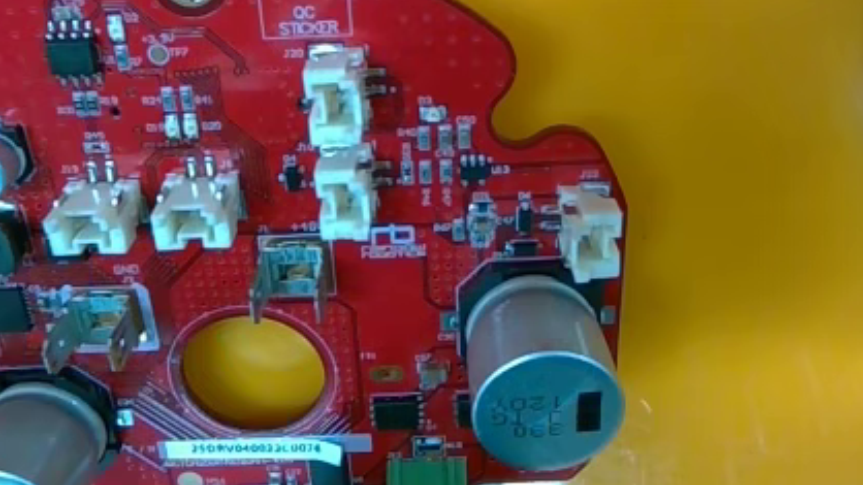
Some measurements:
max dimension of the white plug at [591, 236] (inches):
0.4
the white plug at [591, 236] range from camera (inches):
3.9
